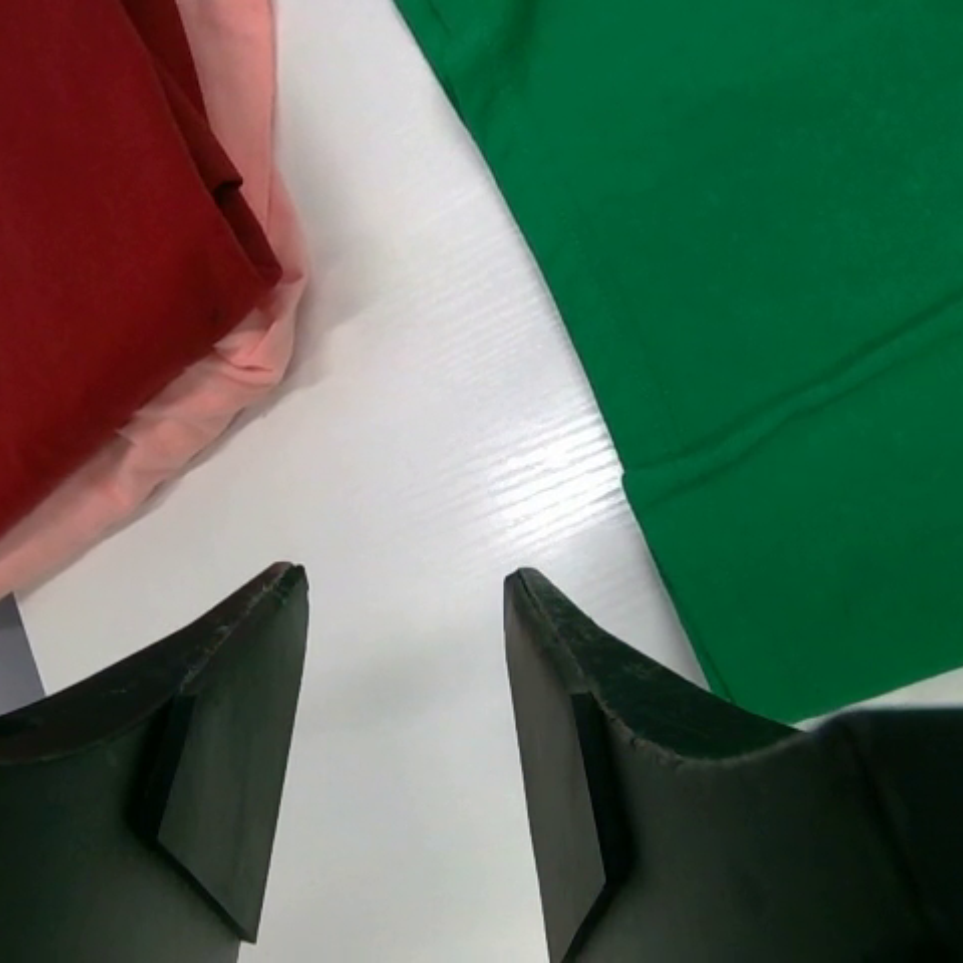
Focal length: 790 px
Sliding the green cloth at (787, 205) over to the pale pink t-shirt at (229, 31) would move it in the image in this vertical direction: up.
To reach the green cloth at (787, 205), the red cloth at (37, 241) would have to move horizontally in the image, toward the right.
In image terms, to be aligned with the gripper, the pale pink t-shirt at (229, 31) must travel to the right.
The red cloth at (37, 241) is the target; the vertical direction the pale pink t-shirt at (229, 31) needs to travel in the image is down.
